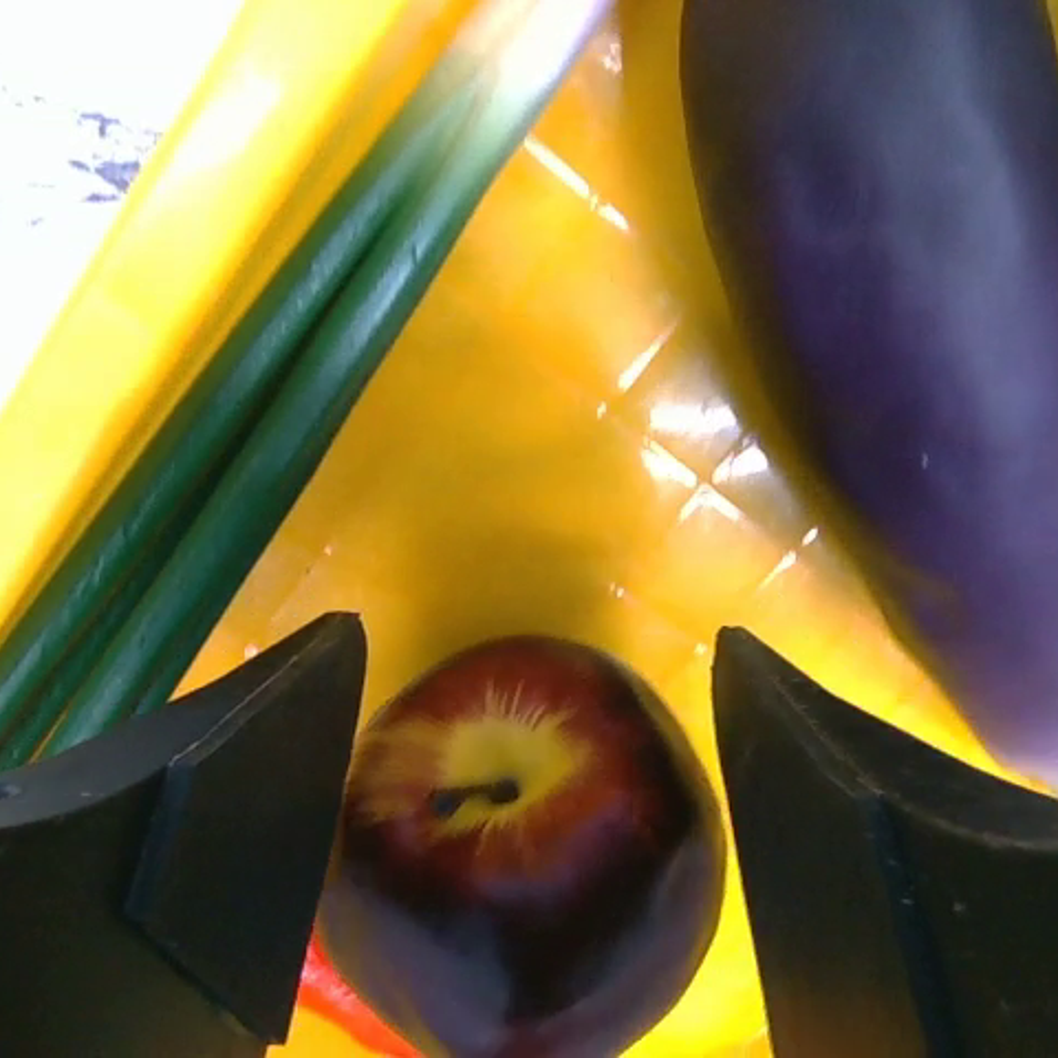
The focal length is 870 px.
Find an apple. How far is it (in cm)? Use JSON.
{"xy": [525, 887], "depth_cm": 11.3}
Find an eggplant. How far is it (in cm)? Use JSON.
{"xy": [887, 155], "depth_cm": 10.8}
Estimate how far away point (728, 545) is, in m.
0.177
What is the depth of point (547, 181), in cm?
14.3
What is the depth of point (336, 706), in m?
0.134
